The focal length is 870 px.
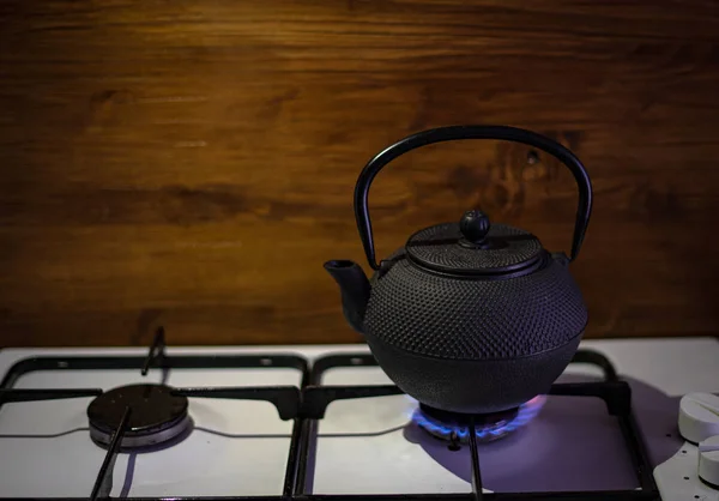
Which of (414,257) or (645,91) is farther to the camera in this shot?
(645,91)

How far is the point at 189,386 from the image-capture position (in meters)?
1.04

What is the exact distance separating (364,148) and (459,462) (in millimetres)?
394

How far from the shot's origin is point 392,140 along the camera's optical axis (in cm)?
106

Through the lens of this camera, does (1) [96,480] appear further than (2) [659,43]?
No

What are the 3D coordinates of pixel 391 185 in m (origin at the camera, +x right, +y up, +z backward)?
(0.04, 0.08, -1.08)

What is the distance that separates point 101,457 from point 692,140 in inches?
30.7

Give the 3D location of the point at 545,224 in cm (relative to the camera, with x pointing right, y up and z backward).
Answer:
(24, 3, -110)

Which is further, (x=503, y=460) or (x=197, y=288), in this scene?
(x=197, y=288)

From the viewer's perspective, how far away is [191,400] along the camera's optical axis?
101 centimetres

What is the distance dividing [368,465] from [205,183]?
1.35 feet

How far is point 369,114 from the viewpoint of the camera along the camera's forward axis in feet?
3.43

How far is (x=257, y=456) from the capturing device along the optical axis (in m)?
0.91

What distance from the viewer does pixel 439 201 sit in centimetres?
109

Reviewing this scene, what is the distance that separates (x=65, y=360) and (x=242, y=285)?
24cm

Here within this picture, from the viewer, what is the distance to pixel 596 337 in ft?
3.80

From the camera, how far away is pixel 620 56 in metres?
1.03

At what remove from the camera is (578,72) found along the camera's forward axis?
1.04 metres

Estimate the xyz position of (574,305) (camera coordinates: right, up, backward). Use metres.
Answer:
(0.21, -0.05, -0.85)

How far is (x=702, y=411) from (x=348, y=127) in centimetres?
51

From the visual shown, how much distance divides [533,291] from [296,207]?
1.22ft
